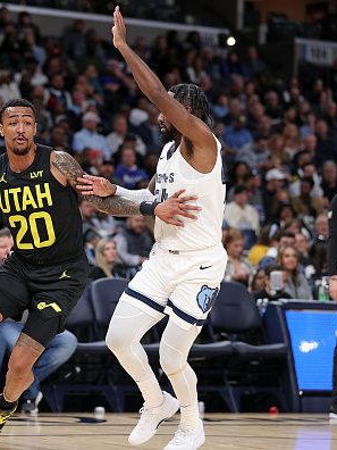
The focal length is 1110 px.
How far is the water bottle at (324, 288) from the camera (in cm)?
1269.5
